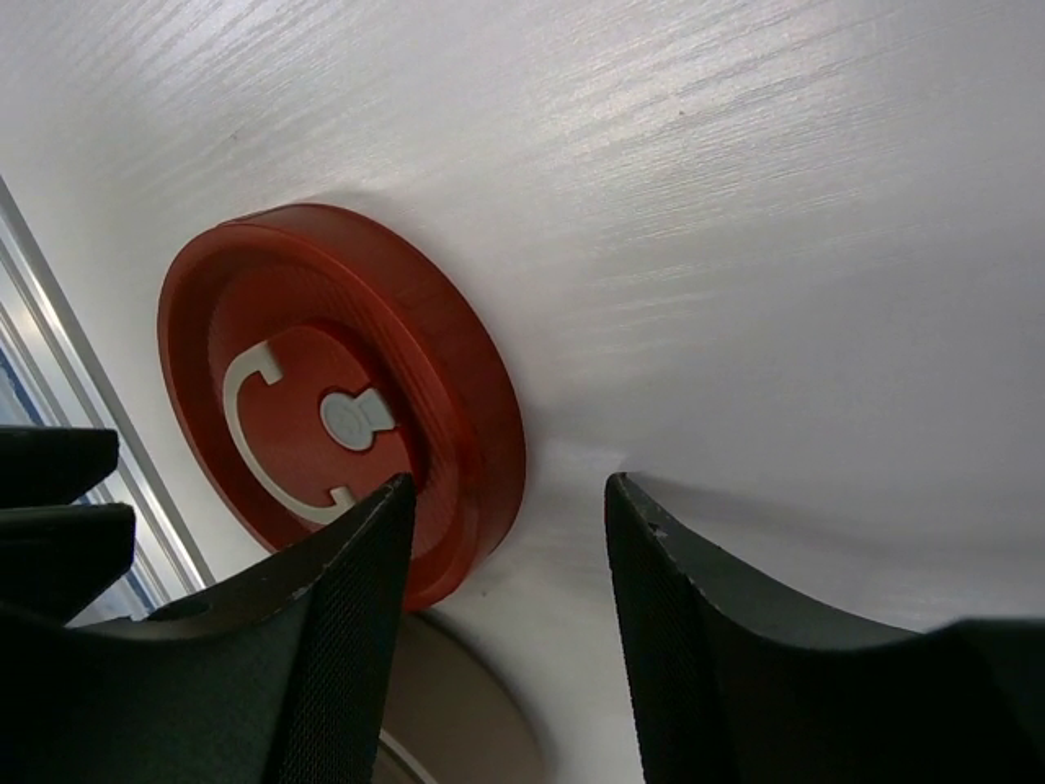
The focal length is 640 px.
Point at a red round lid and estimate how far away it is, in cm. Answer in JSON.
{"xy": [332, 368], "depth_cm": 15.5}
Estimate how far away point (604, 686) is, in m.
0.181
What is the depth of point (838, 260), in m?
0.106
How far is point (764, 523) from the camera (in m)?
0.133
